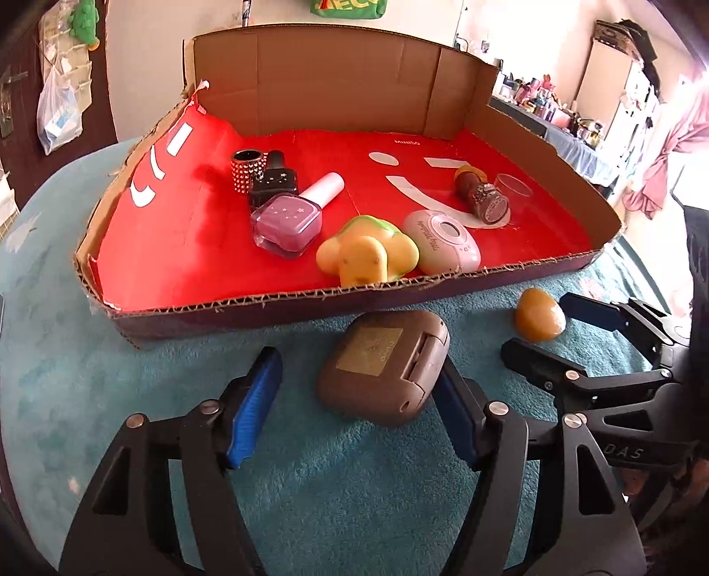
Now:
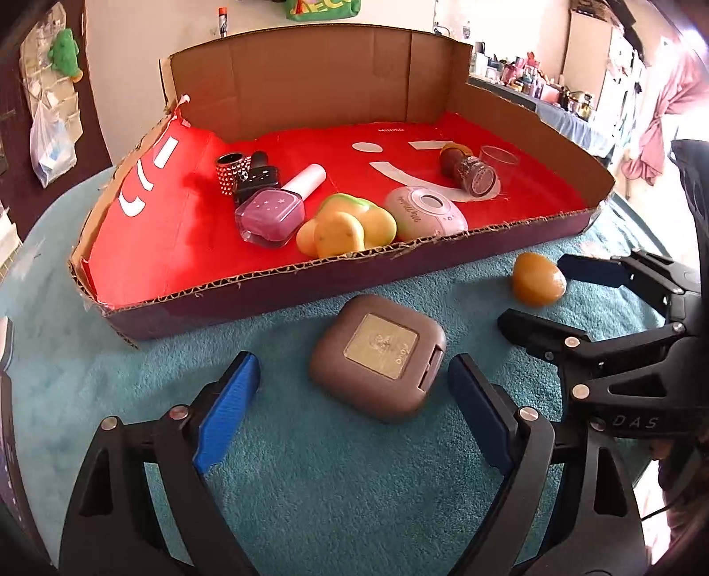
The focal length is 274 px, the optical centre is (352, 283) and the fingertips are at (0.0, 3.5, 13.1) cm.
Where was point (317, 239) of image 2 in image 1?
[340, 261]
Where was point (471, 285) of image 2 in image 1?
[478, 315]
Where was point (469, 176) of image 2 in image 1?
[484, 204]
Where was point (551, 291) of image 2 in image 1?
[550, 327]
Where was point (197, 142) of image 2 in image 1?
[212, 131]
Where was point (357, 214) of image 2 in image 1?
[382, 239]
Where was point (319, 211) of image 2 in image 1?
[343, 231]
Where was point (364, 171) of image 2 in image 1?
[381, 185]
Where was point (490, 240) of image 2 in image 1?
[502, 276]
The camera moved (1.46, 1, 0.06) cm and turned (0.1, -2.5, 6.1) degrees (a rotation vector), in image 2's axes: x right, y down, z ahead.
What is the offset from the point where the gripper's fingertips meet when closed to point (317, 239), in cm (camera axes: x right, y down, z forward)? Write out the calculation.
In image 1: (340, 261)
Lens distortion: small
With the camera's turn undone = (340, 261) rotated by (-0.1, 2.5, -6.1) degrees = (350, 262)
Disparity in x = 350 - 317 = 33 px
Pixels from centre = 350 - 352 = -2 px
Depth = (focal length · move right - pixels from centre · move ahead) / disparity = (274 · 1.46 - (-2) · 0.06) / 33 = (400.04 - (-0.12)) / 33 = 400.16 / 33 = 12.1 cm
Right of the camera = (x - centre x) · depth / focal length = (317 - 352) · 12.1 / 274 = -1.5 cm
Down from the camera = (y - centre y) · depth / focal length = (239 - 283) · 12.1 / 274 = -1.9 cm
From the fingertips = (right, down, depth) - fingertips = (-1.5, -1.9, 12.1) - (0.0, 3.5, 13.1) = (-1.5, -5.4, -1.0) cm
Between the fingers? no
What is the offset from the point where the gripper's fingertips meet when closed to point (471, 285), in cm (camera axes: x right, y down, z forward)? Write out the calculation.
In image 1: (478, 315)
Lens distortion: too large to triangulate
Depth by eye ≈ 14.9 cm
Right of the camera ≈ 7.0 cm
Down from the camera ≈ 0.1 cm
From the fingertips = (right, down, depth) - fingertips = (7.0, 0.1, 14.9) - (0.0, 3.5, 13.1) = (7.0, -3.4, 1.8) cm
Between the fingers? no
